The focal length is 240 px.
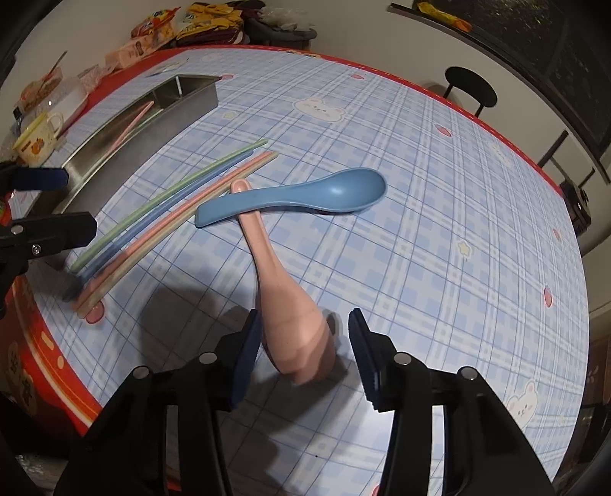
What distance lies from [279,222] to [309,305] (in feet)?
0.230

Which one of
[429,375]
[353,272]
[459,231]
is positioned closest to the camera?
[429,375]

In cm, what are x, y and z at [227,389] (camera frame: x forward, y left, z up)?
(6.5, 2.5, -4.5)

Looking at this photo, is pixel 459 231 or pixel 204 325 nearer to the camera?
pixel 204 325

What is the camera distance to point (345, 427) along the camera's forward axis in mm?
113

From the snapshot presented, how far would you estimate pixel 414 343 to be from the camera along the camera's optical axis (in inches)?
5.47

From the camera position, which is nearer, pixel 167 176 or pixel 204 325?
pixel 204 325

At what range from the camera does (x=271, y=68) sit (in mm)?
312

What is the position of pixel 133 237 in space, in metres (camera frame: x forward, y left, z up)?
(0.156, 0.140, 0.013)

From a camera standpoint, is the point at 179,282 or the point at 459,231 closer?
the point at 179,282

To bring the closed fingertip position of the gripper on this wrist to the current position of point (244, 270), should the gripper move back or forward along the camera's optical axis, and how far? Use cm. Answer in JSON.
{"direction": "forward", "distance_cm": 2.4}

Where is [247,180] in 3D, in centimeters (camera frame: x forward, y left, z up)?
(17.2, 4.4, 5.7)

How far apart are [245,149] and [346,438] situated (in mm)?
243

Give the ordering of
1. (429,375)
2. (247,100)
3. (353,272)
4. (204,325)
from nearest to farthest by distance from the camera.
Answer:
1. (429,375)
2. (204,325)
3. (353,272)
4. (247,100)

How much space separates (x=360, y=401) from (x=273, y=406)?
0.053 metres

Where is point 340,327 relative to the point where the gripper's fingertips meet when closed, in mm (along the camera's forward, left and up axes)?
(12, -22, -9)

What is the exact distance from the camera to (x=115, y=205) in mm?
168

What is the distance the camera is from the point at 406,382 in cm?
6.2

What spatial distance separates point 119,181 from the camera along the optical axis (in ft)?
0.566

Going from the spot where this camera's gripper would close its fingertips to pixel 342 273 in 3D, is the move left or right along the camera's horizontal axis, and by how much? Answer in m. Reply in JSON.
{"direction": "right", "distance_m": 0.025}

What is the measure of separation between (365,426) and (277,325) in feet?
0.285

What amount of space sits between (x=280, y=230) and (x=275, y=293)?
0.053 meters

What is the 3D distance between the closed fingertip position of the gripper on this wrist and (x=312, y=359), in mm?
23

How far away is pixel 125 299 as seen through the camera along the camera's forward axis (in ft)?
0.438

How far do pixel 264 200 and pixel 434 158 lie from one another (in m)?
0.209

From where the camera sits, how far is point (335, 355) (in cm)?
13.0

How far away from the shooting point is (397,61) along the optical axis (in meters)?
0.772
